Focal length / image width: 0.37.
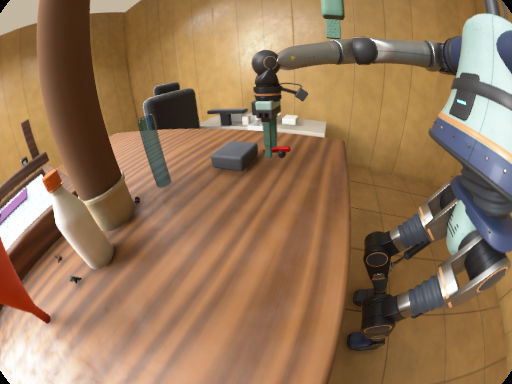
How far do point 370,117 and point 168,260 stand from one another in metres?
2.14

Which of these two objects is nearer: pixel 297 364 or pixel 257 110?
pixel 297 364

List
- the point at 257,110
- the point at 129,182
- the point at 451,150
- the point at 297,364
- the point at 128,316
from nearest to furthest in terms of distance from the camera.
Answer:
the point at 297,364, the point at 128,316, the point at 451,150, the point at 257,110, the point at 129,182

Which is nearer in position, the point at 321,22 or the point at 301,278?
the point at 301,278

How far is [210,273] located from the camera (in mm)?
257

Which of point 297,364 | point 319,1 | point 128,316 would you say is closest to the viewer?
point 297,364

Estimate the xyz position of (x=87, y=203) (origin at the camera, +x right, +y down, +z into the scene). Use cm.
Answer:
(-33.9, 2.3, 27.1)

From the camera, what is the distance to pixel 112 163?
11.96 inches

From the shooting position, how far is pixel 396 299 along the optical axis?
0.36m

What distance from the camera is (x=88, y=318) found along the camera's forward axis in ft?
0.53

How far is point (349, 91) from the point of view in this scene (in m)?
1.59

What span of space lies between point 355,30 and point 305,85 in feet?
2.80

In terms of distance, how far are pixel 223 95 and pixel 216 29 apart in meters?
0.90

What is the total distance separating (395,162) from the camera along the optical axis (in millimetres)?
1773

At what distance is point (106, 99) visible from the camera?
84.69 inches

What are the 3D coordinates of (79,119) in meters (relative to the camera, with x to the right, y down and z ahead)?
(-0.307, -0.126, 0.206)

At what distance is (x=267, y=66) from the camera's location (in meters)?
0.34

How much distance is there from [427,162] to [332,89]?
1.44 meters

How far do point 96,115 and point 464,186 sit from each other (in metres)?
0.87

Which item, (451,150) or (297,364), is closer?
(297,364)

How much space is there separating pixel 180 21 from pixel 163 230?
284.4 centimetres

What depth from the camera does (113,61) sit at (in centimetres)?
197.6

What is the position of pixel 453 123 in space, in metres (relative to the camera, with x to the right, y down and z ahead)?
(0.387, -0.134, 0.203)
